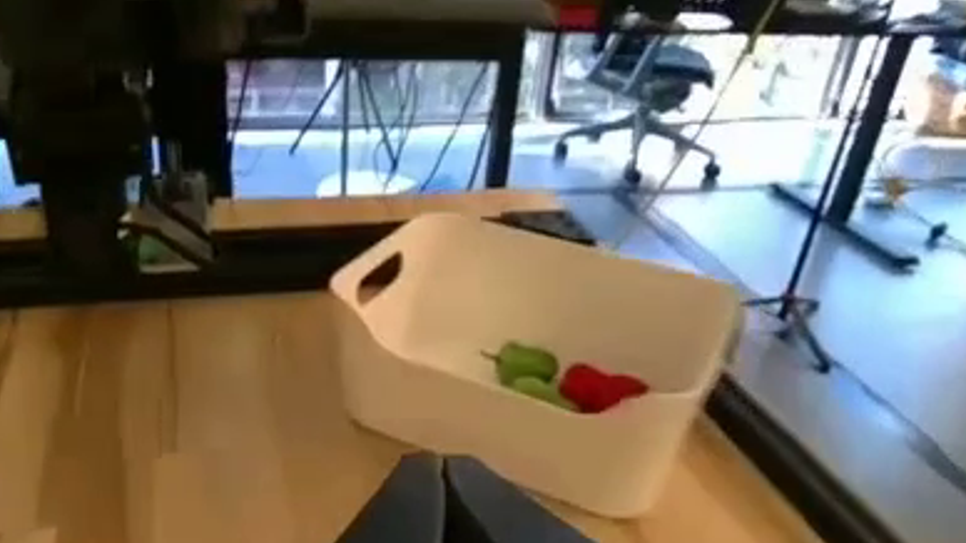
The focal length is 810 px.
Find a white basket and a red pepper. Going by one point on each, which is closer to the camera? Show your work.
White basket: at (491, 285), depth ≈ 50.8 cm
Red pepper: at (596, 387), depth ≈ 45.9 cm
Comparison: 45.9 < 50.8
Answer: red pepper
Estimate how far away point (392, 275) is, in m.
0.508
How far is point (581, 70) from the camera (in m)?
3.363
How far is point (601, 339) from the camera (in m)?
0.485
